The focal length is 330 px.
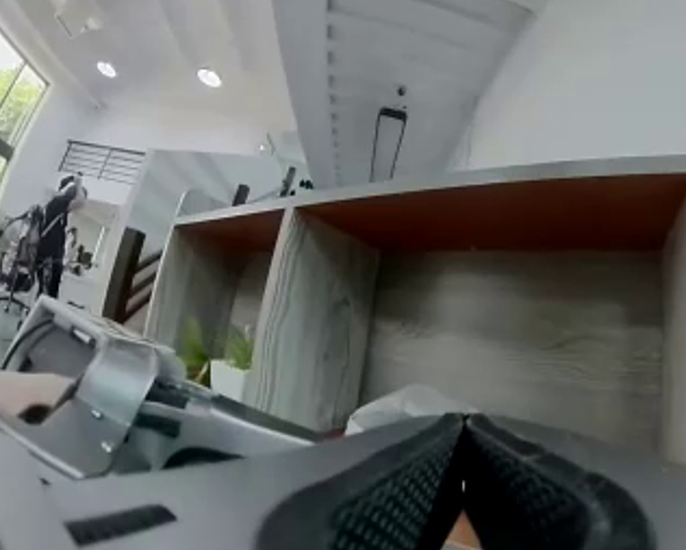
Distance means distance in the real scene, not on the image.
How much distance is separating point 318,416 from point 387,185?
231 mm

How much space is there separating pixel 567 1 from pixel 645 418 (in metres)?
1.50

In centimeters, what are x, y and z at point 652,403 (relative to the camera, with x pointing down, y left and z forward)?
(10.8, -22.8, 16.9)

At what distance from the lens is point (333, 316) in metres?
0.34

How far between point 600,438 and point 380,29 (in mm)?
2299

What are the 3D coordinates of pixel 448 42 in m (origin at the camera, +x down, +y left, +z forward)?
(-1.448, -0.547, 1.694)

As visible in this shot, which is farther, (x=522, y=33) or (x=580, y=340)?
(x=522, y=33)

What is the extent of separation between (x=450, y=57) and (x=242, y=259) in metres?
2.00

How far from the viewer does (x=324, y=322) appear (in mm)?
331

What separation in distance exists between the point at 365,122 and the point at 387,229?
9.217 feet

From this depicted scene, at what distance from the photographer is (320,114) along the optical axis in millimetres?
2672

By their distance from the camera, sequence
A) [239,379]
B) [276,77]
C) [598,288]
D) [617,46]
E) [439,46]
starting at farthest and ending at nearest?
1. [276,77]
2. [439,46]
3. [617,46]
4. [239,379]
5. [598,288]

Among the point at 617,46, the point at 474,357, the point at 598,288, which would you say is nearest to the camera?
the point at 598,288

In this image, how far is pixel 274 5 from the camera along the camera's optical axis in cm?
156.6

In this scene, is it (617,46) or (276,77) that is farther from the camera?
(276,77)

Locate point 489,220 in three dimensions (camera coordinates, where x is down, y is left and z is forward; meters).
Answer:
(-0.042, -0.109, 0.229)

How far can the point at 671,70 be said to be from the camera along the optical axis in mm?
352

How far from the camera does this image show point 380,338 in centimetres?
37.2

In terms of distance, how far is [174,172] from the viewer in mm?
3593

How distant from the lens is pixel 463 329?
30.4 centimetres

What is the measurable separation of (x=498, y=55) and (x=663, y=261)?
6.894 feet

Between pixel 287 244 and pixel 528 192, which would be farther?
pixel 287 244

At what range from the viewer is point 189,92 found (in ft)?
13.11
